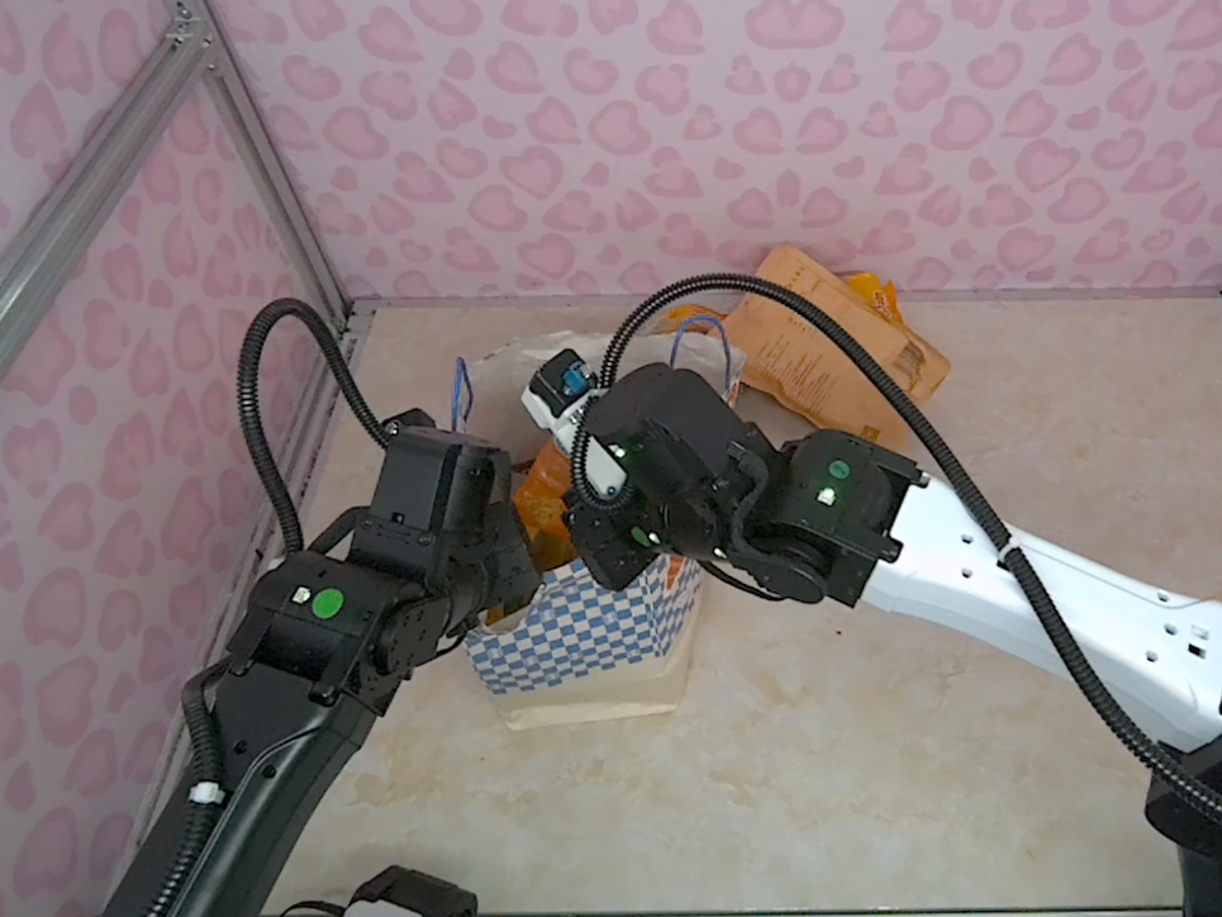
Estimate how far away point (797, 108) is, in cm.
105.6
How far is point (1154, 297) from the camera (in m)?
1.25
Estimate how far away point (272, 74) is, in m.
1.01
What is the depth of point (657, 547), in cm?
58.3
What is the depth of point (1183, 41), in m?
1.00
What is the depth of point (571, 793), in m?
0.85
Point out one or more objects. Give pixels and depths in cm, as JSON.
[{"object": "aluminium frame strut", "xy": [171, 70], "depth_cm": 87.7}, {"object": "yellow orange snack behind pouch", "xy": [866, 281], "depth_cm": 117.8}]
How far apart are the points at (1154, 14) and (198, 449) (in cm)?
108.3
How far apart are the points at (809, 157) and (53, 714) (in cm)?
89.5
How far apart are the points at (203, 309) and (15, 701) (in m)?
0.40
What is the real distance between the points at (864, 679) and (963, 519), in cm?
48.0
